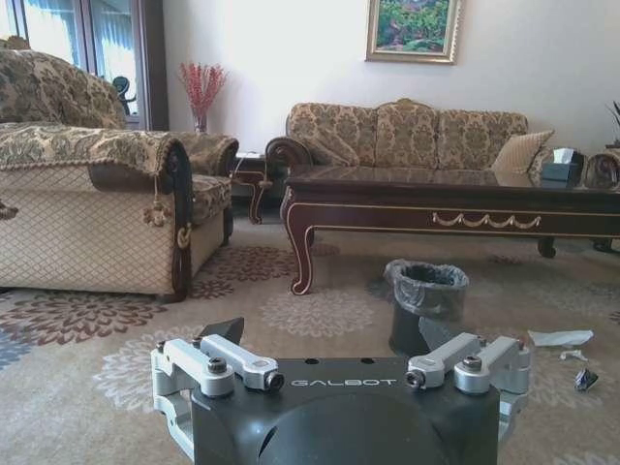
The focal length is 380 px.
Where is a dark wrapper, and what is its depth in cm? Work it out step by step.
Pixel: (584, 380)
Edges: (575, 389), (592, 372)
Apparent span = sqrt((592 - 575)**2 + (389 - 372)**2) = 24 px
Physical span ~ 6.7 cm
Depth = focal length * physical span / apparent span = 380 * 6.7 / 24 = 106.1 cm
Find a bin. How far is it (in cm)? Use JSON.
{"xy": [426, 305], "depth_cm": 112.6}
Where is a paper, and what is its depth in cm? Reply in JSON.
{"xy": [559, 338], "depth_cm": 129.9}
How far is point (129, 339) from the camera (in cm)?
125.1
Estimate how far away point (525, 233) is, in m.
1.591
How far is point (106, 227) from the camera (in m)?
1.409
